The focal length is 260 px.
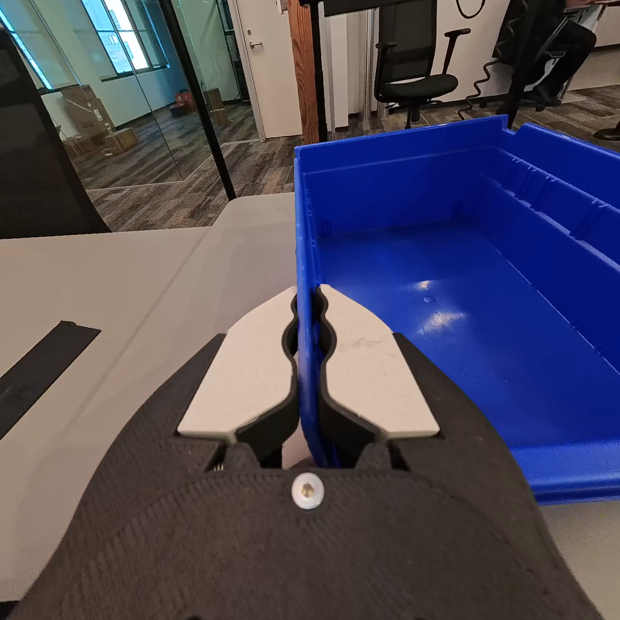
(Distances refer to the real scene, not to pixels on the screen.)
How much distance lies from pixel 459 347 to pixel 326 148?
0.23 m

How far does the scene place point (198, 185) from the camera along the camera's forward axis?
2615 mm

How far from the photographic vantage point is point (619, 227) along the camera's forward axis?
0.16 metres

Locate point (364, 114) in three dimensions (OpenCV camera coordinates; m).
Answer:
(0.736, -2.634, 3.499)

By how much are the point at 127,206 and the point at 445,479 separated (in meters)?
3.15

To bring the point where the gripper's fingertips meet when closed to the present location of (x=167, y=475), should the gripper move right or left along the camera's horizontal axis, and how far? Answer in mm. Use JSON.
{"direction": "left", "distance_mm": 30}

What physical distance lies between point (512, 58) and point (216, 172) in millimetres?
3318

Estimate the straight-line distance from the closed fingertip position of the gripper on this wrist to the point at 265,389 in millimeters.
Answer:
78

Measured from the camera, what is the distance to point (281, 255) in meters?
0.32

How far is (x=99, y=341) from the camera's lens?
32.0cm

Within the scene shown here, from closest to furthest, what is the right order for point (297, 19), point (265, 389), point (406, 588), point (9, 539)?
point (406, 588) → point (265, 389) → point (9, 539) → point (297, 19)

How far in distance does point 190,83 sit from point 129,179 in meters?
2.48

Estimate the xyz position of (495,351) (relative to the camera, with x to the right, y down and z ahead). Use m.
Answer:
(0.137, 0.031, 0.192)

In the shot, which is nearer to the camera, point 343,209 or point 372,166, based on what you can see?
point 372,166

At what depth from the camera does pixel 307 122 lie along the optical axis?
7.084 feet

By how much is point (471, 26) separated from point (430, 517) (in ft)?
15.45

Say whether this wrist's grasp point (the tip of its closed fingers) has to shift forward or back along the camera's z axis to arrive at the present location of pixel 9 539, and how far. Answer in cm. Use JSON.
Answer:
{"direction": "forward", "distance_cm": 4.0}

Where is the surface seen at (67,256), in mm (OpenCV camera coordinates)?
(-450, -99, 481)

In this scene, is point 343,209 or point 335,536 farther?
point 343,209

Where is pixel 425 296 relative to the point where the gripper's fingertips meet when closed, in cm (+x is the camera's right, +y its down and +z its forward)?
(10.6, -0.1, 9.6)

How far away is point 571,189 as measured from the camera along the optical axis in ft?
0.62

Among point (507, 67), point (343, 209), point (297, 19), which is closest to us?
point (343, 209)

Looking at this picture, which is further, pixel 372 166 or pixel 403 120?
pixel 403 120

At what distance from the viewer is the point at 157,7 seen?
3843 millimetres

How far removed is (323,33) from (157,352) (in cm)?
385.8

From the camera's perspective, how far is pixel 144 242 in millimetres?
481

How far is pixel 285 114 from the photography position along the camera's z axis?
10.865 ft
